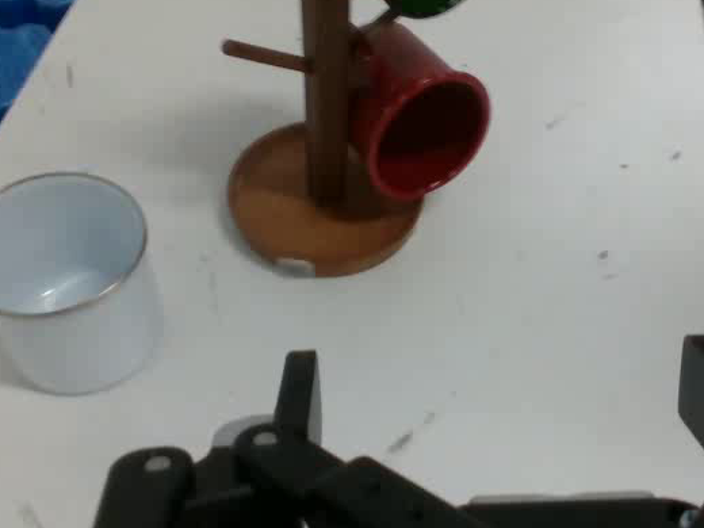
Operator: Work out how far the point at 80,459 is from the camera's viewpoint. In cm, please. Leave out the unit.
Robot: 50.2
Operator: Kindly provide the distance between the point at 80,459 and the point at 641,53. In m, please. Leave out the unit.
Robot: 0.591
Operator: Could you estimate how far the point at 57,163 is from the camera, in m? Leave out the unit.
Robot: 0.645
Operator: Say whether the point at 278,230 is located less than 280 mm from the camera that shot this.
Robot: No.
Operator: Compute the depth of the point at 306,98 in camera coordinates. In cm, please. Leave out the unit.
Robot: 54.3
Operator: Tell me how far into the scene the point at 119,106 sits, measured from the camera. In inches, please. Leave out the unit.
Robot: 27.0
